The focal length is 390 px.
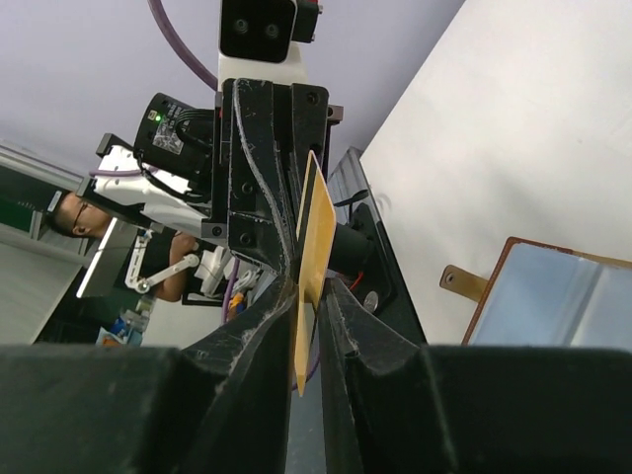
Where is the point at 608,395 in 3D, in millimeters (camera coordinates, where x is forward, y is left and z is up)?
(31, -24, -13)

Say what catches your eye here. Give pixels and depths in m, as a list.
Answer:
- card (318, 232): 0.125 m

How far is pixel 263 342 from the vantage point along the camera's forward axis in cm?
8.0

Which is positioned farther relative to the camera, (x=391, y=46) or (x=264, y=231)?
(x=391, y=46)

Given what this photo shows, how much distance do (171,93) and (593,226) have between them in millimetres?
628

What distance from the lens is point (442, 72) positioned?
537 millimetres

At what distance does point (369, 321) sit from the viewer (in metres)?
0.094

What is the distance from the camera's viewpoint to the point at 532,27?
1.312ft

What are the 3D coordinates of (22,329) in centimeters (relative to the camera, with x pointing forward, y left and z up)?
(254.0, 193.0, -63.1)

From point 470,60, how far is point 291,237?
437mm

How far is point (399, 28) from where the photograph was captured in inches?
24.72

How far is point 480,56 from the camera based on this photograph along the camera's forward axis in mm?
468

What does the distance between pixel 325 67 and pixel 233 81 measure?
1.592 feet

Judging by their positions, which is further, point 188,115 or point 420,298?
point 420,298

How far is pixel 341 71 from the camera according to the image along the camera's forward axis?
0.665 meters

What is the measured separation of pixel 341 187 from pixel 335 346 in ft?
2.073

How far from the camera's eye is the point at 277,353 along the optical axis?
0.073 metres

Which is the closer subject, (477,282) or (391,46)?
(477,282)
